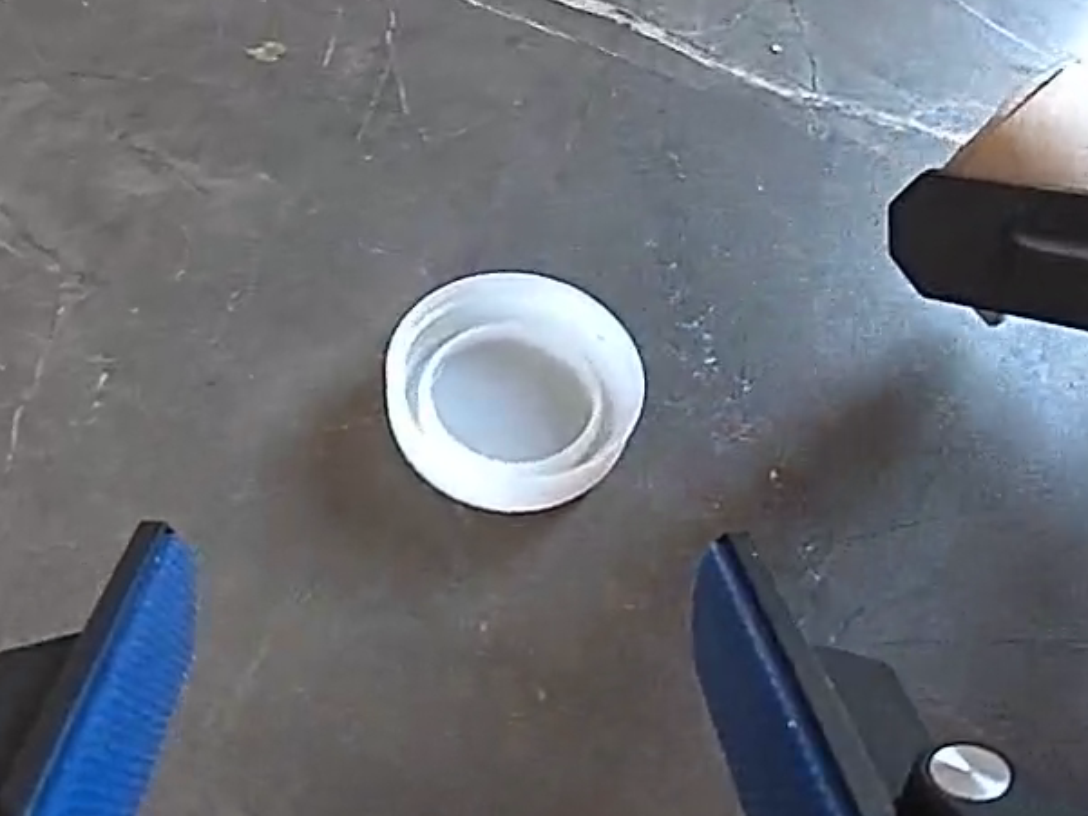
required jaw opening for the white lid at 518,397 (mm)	41
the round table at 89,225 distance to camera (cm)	20
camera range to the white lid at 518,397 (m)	0.18
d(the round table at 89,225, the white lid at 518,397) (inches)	3
